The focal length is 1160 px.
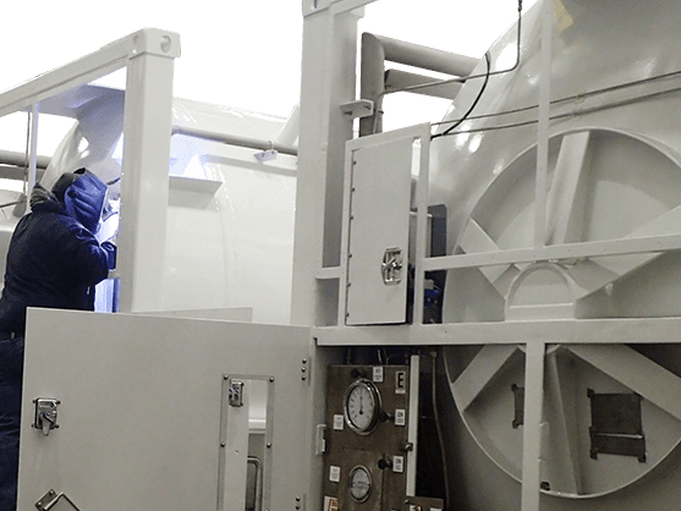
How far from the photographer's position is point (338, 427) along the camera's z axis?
20.8 feet

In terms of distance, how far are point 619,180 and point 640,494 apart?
4.66ft

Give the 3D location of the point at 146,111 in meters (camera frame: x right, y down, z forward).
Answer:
(-1.21, -0.89, 7.27)

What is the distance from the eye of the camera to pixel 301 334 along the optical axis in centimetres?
645

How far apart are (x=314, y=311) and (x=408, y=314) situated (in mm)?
711

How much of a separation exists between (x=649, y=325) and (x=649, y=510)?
0.84 meters

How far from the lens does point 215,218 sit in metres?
8.24

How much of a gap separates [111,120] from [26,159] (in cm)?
163

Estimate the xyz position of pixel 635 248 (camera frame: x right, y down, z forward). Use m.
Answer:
(1.24, -0.03, 4.92)

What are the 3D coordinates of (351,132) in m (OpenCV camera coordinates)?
(0.06, -0.70, 6.71)

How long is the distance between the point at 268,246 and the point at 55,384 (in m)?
3.04

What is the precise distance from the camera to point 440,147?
6557mm

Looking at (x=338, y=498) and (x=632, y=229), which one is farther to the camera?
(x=338, y=498)

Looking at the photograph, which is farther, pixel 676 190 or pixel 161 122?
pixel 161 122

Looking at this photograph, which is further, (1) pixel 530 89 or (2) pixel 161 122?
(2) pixel 161 122

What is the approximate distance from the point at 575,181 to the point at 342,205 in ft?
5.20

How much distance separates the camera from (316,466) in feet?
21.0

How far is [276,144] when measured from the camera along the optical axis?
8.61 m

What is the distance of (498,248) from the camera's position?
587 centimetres

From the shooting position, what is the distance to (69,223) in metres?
6.77

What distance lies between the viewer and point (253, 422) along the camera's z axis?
25.1 feet

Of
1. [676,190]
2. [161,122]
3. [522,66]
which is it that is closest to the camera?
[676,190]

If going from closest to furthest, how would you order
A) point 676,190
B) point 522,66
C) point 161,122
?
point 676,190 < point 522,66 < point 161,122
